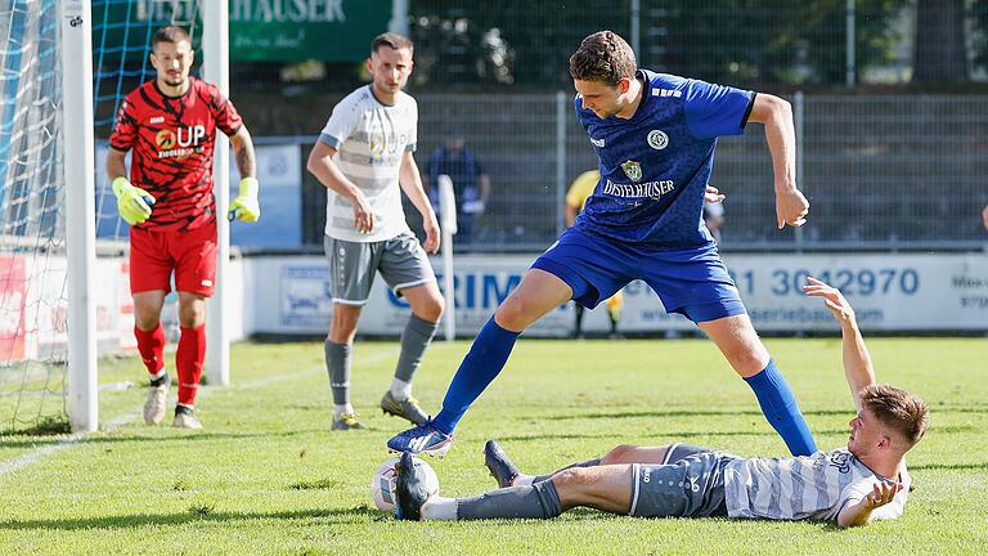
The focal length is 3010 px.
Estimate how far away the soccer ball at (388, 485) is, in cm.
1090.6
